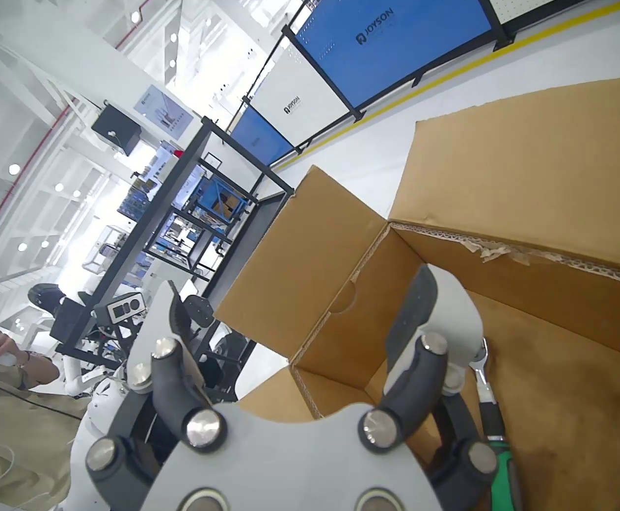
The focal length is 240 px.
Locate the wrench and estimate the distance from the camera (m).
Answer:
(489, 409), 0.259 m

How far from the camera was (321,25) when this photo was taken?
6.526ft

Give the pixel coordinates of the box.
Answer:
(487, 170)

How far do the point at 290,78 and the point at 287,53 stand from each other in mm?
282

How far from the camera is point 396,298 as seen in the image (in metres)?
0.355

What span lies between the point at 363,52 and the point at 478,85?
1042 millimetres

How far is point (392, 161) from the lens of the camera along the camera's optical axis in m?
1.807

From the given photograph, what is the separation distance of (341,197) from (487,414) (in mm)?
294

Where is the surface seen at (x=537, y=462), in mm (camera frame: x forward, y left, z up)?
(216, -222, -202)

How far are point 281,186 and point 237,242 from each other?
0.414 m

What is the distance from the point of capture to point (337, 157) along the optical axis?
2.585 meters

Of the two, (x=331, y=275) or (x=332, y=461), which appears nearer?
(x=332, y=461)

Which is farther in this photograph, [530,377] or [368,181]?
[368,181]

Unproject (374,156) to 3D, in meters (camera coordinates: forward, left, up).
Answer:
(2.040, -0.527, 0.822)

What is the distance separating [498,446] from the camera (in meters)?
0.237

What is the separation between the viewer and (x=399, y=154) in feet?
5.893

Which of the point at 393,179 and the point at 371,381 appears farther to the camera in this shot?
the point at 393,179

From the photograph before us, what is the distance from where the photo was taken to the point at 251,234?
1.047 m

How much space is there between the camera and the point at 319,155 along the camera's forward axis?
120.77 inches
